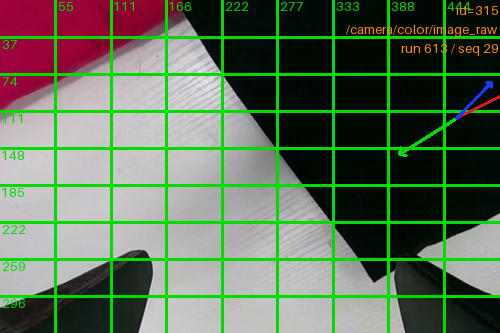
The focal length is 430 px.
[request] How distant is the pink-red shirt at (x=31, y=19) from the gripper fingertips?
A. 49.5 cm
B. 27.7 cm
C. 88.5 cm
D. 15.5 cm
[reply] D. 15.5 cm
